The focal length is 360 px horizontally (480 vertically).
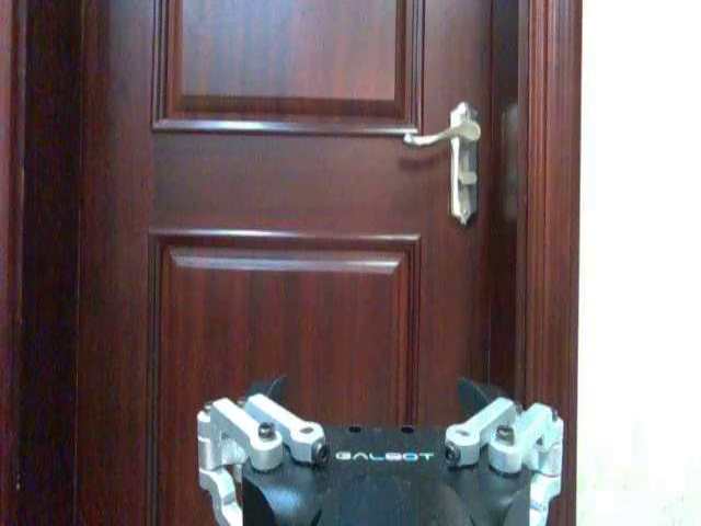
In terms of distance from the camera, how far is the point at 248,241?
2.012 feet

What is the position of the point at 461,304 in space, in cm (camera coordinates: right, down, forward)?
(18.2, 4.4, 60.9)

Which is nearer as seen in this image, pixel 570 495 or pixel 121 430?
pixel 570 495

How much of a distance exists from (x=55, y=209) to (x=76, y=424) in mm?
277

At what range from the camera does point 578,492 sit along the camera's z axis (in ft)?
1.656

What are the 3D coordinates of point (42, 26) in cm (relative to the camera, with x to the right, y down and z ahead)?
(-47.6, -27.7, 53.9)

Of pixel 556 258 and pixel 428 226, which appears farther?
pixel 428 226

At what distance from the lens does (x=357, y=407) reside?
0.616 metres

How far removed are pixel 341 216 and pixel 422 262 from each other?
0.151 m

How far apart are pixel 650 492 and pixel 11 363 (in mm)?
924

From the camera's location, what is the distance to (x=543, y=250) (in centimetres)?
48.7

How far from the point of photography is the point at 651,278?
507 mm

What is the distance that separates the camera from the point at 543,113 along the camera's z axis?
0.491 m

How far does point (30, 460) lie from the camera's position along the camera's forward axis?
53.5cm

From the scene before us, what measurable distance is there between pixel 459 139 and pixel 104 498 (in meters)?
0.762

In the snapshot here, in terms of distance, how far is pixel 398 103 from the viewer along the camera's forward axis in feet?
2.001

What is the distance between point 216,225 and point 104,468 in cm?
37.4

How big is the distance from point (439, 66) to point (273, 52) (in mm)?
288

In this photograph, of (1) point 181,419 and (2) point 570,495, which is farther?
(1) point 181,419

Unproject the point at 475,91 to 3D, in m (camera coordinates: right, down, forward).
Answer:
(0.208, -0.230, 0.609)

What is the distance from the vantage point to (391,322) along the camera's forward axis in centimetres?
61.2
